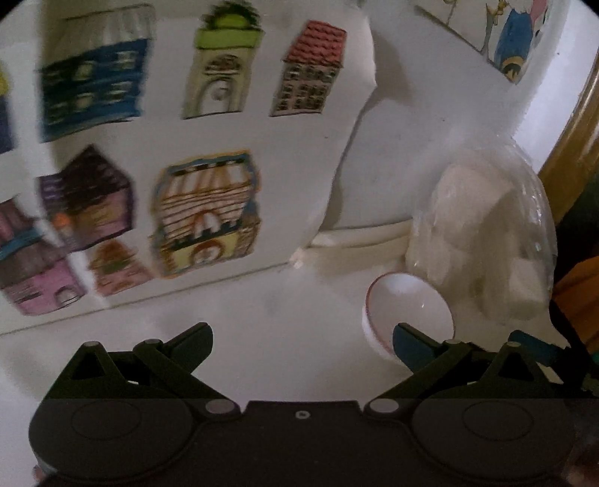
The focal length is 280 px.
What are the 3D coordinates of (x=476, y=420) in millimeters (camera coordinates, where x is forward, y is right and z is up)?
(43, 37, -34)

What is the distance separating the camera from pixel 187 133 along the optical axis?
0.131 m

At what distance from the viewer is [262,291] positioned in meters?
0.236

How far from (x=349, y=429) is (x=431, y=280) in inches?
8.85

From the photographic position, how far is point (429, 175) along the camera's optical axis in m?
0.273

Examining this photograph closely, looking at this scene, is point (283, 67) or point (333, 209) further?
point (333, 209)

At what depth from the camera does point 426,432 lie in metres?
0.044

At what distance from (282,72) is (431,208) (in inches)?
6.57

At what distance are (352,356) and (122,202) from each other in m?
0.201

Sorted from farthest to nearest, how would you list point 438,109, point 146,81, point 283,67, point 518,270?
point 518,270 → point 438,109 → point 283,67 → point 146,81

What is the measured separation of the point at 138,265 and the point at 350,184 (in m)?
0.181

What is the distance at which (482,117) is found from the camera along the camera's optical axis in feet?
0.793

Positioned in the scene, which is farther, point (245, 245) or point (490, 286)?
point (490, 286)

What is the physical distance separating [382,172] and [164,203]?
0.182 metres

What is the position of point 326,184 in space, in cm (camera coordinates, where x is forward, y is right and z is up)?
(21.4, 1.9, 5.8)

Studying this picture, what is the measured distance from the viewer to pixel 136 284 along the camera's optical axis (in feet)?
0.617

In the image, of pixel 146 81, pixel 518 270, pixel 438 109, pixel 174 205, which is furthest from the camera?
pixel 518 270

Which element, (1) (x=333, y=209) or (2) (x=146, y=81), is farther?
(1) (x=333, y=209)

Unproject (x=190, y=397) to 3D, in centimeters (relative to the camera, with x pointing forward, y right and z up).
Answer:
(6.1, -2.8, -3.6)

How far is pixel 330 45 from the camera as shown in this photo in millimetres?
124

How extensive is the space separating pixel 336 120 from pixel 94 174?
0.501ft

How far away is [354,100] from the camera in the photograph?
0.162 m

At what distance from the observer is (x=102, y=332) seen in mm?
172
